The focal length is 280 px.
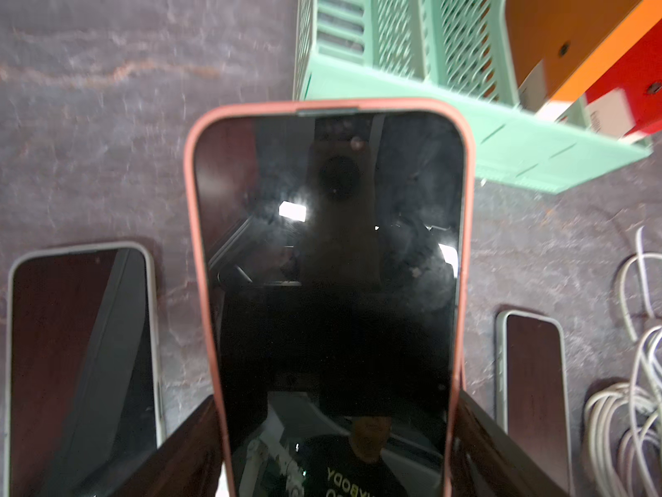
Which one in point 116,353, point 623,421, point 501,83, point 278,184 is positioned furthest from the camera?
point 623,421

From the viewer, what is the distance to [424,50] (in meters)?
0.19

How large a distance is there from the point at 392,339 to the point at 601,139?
0.29m

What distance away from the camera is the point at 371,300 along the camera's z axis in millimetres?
78

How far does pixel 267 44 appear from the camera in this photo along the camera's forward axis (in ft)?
0.87

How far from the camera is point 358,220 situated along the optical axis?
0.245ft

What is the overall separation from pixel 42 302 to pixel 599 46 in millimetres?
379

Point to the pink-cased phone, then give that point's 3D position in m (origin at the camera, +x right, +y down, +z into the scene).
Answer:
(329, 258), at (0.000, 0.003, 0.077)

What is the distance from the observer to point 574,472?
260 millimetres

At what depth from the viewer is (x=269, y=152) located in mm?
72

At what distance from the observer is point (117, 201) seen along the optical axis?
0.665 ft

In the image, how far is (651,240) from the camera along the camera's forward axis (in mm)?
370

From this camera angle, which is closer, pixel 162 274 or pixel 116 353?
pixel 116 353

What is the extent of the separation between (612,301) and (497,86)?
0.938ft

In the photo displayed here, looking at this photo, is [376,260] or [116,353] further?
[116,353]

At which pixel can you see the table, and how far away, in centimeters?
(70,107), 20.7 centimeters

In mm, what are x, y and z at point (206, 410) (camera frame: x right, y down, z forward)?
(-37, 45, 84)

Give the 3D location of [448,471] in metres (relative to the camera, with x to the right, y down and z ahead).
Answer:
(0.036, 0.064, 0.085)

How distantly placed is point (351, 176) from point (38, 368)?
0.21 meters
